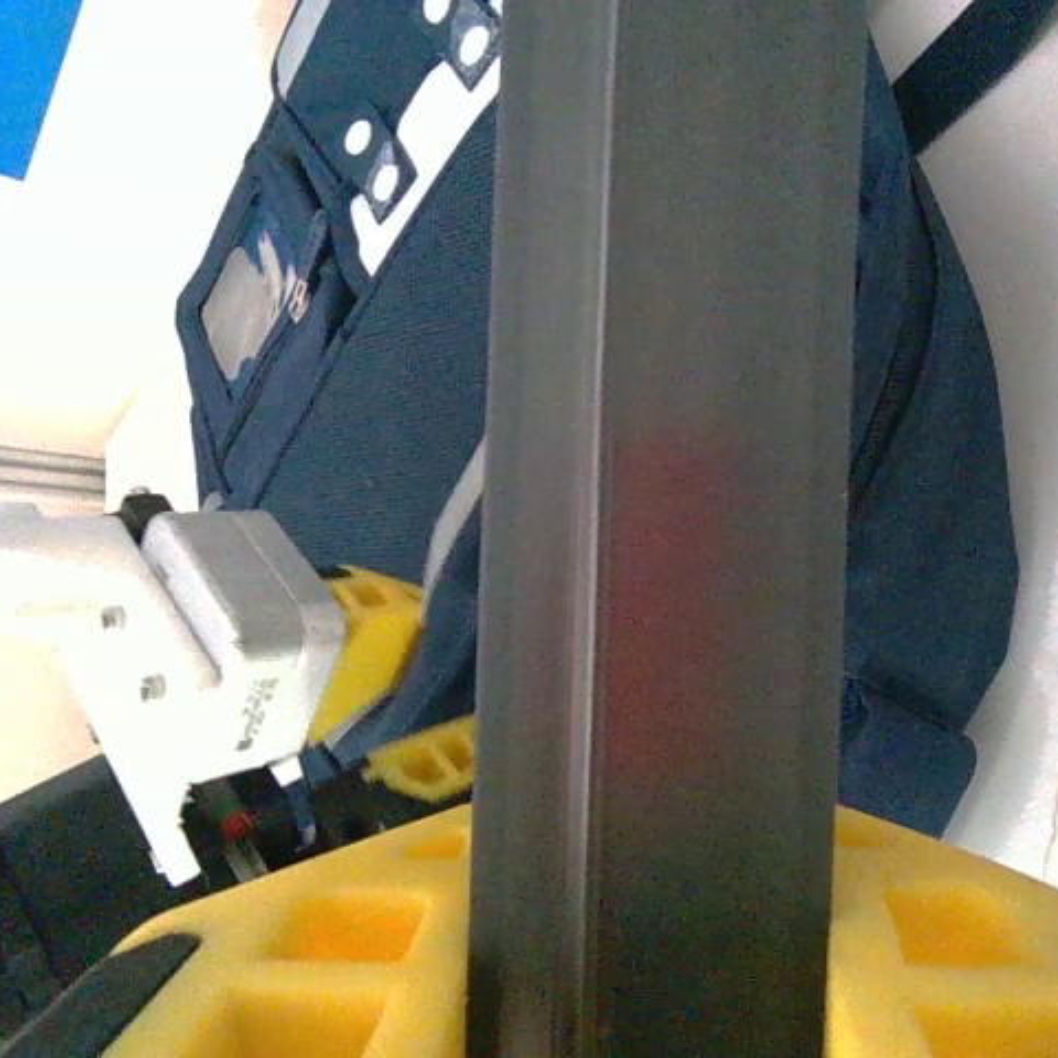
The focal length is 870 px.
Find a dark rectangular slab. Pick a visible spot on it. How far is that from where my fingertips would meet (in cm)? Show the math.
Where the fingertips would meet: at (640, 838), depth ~ 9.4 cm
Dark rectangular slab: at (666, 441), depth ~ 6.1 cm
Forward = object depth - fingertip depth = 6.1 - 9.4 = -3.3 cm
Right of the fingertips ~ 0.1 cm
Down from the fingertips ~ -4.0 cm
Straight-line distance = sqrt(forward**2 + right**2 + down**2) = sqrt((-3.3)**2 + 0.1**2 + (-4.0)**2) = 5.2 cm
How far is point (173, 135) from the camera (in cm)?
54.3
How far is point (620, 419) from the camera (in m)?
0.060
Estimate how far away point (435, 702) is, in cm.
24.4
